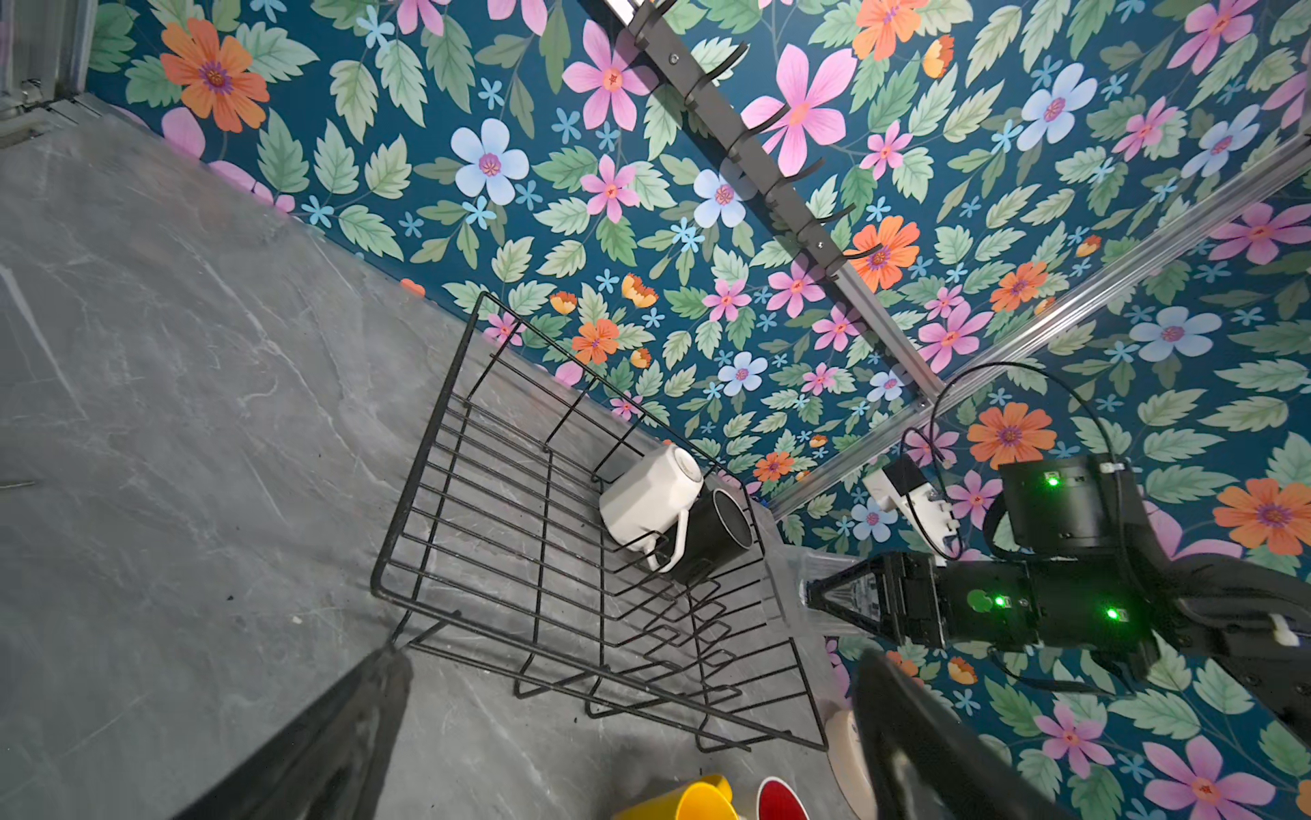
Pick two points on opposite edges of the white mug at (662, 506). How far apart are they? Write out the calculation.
Physical size ≈ 9.2 cm
Endpoints: (627, 471), (685, 530)
Size in the image = √((685 − 627)² + (530 − 471)²) = 83 px
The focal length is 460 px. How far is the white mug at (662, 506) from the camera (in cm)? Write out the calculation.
Distance = focal length × physical size ÷ size in the image = 460 × 9.2 ÷ 83 = 51.0 cm
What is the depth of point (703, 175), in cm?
59.2
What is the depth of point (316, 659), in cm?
30.3
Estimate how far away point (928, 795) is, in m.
0.074
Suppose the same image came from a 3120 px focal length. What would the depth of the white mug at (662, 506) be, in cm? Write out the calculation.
Distance = focal length × physical size ÷ size in the image = 3120 × 9.2 ÷ 83 = 345.8 cm
